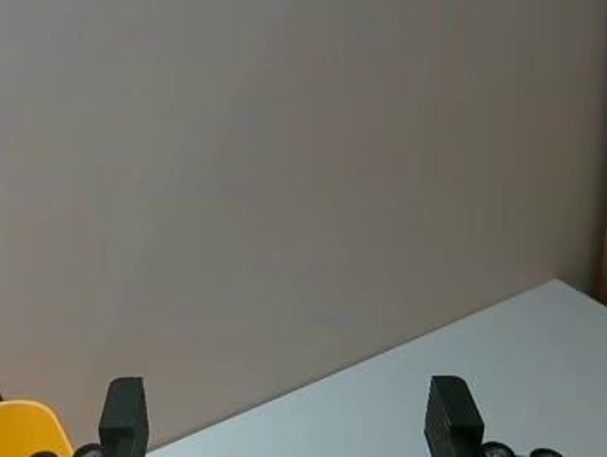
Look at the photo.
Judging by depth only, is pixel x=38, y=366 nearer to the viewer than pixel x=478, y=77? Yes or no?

yes

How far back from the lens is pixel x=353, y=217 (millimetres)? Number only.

452

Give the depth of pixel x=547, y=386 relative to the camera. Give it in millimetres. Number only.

468

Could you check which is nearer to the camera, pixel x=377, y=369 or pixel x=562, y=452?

pixel x=562, y=452

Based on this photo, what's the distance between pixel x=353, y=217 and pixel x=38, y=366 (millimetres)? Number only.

219

